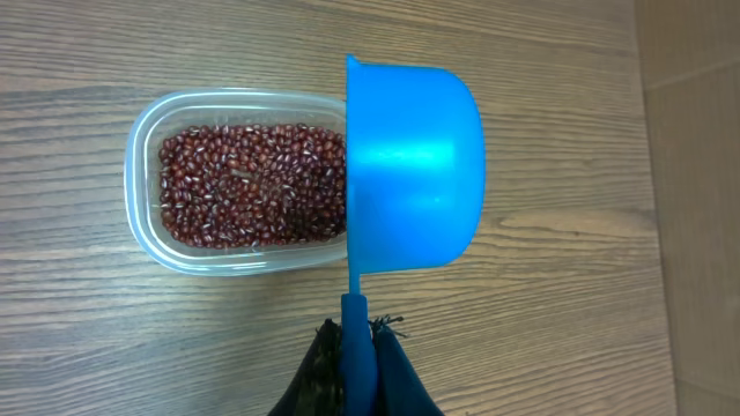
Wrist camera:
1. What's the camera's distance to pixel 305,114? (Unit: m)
0.271 m
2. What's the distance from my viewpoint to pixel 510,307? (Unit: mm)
393 mm
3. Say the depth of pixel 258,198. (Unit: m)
0.265 m
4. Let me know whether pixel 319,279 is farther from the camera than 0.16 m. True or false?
True
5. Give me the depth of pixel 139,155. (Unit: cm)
21.9 cm
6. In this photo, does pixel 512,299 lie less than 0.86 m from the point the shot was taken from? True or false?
True
